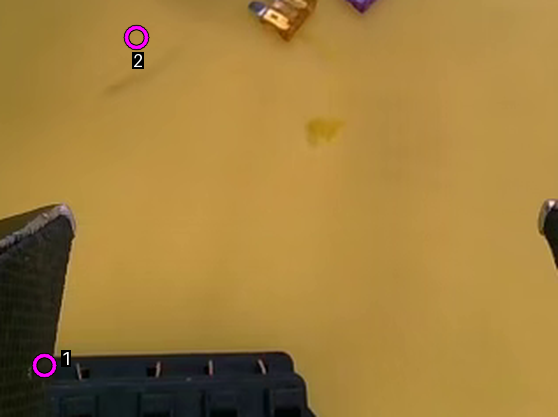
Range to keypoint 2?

21.6 cm

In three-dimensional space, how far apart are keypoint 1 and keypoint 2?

14.7 cm

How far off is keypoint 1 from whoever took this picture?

9.1 cm

